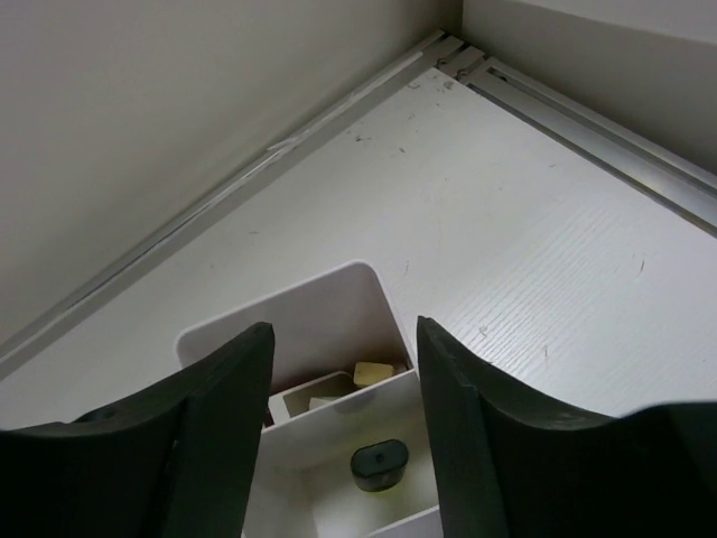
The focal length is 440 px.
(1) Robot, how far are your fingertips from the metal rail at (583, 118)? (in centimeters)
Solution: approx. 34.3 centimeters
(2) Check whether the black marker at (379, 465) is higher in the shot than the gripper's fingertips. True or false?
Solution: false
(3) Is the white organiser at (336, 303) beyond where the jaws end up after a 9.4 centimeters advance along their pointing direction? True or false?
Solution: false
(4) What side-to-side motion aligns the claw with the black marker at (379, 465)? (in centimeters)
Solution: 1.4 centimeters to the right
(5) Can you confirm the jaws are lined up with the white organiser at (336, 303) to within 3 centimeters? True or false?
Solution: false
